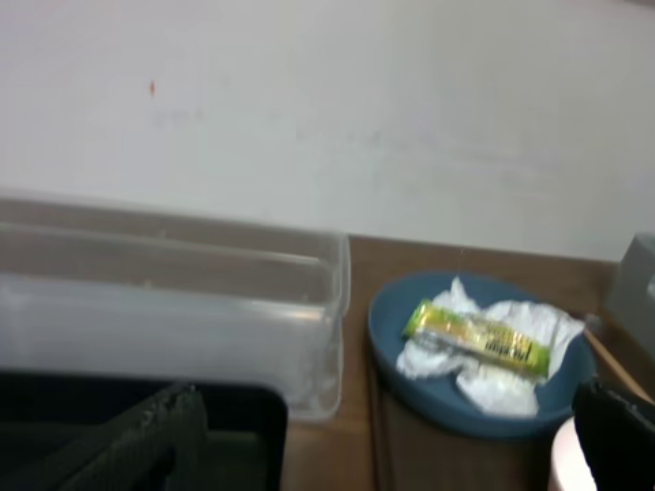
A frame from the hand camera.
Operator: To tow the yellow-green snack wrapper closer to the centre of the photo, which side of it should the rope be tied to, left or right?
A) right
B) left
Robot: B)
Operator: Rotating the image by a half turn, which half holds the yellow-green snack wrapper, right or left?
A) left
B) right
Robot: A)
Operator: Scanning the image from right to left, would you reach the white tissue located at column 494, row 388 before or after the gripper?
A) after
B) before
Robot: B)
